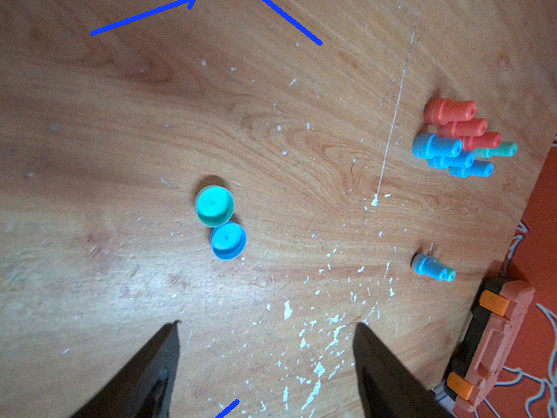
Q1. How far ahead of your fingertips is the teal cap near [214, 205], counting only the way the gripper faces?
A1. 8.1 cm

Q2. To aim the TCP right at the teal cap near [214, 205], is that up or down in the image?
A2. Up

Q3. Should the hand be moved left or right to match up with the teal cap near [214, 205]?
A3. Left

